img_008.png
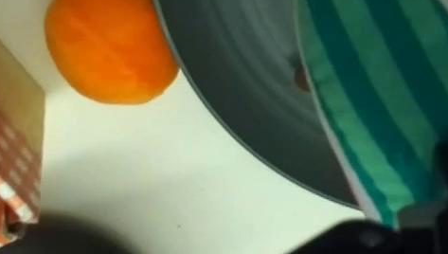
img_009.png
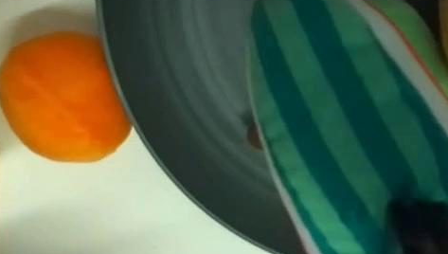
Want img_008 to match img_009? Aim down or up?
Up

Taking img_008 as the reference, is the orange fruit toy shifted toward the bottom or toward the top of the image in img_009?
Toward the bottom

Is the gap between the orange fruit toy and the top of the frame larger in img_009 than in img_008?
Yes

